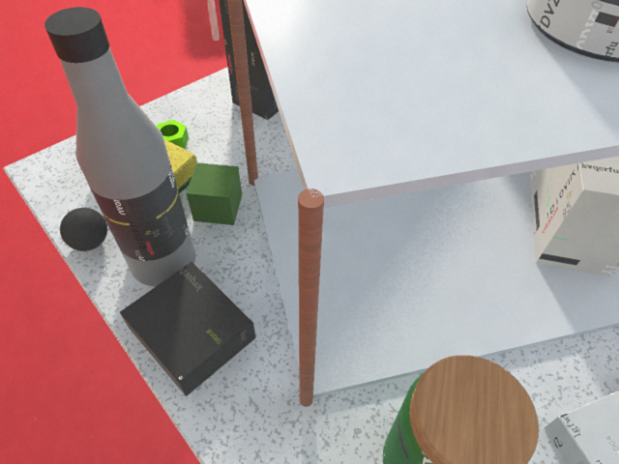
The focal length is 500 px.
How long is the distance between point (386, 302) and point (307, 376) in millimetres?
122

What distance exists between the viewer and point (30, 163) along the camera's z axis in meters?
0.534

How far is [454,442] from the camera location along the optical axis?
255mm

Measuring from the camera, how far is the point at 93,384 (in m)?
1.168

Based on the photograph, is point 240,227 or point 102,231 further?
point 240,227

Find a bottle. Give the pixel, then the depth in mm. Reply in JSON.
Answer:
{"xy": [121, 152], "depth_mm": 327}

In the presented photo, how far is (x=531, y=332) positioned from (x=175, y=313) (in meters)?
0.289

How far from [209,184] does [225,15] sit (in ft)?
0.597

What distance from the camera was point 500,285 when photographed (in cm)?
43.9

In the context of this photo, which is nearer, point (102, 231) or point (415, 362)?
point (415, 362)

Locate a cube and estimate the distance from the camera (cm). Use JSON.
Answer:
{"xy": [215, 193], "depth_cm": 45.7}

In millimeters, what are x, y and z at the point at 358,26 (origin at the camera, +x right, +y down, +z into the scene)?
(27, -115, 281)

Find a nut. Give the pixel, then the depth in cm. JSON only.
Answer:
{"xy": [174, 131], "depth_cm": 55.9}

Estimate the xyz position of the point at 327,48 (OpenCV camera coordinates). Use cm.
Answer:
(1.0, -9.8, 26.7)

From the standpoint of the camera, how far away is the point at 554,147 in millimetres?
222

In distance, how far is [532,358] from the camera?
406 millimetres

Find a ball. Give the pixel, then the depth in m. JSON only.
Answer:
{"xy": [83, 229], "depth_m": 0.437}

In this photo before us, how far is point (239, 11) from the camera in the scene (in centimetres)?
37.3

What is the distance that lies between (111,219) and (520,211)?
37.5 centimetres

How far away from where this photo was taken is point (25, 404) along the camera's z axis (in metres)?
1.137

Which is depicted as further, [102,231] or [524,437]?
[102,231]
